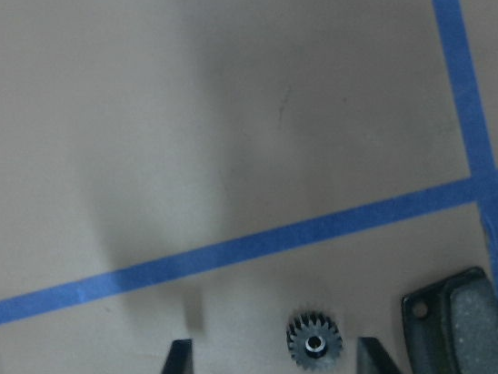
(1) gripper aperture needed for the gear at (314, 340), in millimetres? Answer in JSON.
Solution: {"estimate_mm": 22}
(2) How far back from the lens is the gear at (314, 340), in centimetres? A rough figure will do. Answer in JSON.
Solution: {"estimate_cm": 17}
